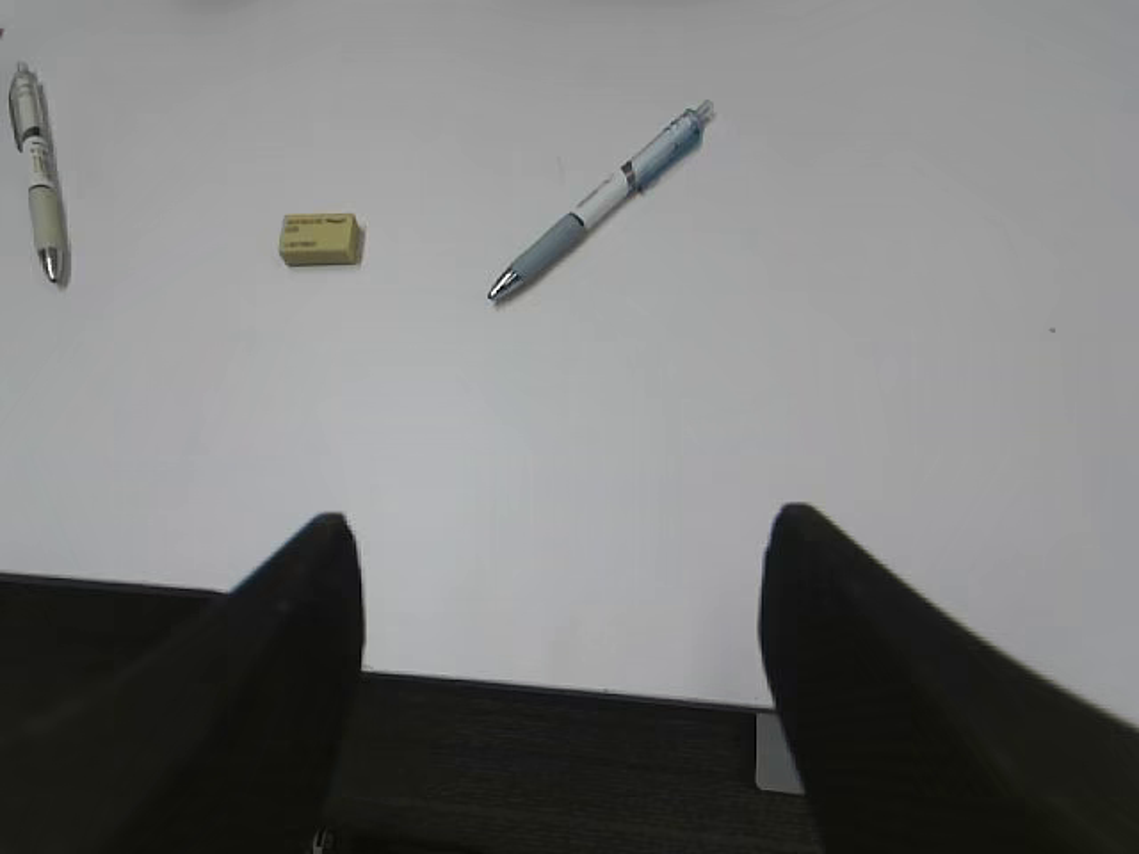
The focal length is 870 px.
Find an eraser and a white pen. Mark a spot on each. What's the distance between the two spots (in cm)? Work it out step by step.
Eraser: at (323, 241), depth ≈ 38.5 cm
White pen: at (40, 178), depth ≈ 41.3 cm
Offset in the image plane ≈ 14.4 cm
Depth offset = 41.3 - 38.5 = 2.8 cm
Distance = √(offset in the image plane² + depth offset²) = √(14.4² + 2.8²) = 14.7 cm
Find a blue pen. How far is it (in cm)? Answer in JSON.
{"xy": [604, 200], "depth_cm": 38.9}
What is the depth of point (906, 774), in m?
0.08
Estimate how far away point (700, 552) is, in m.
0.32
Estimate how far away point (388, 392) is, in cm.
36.2
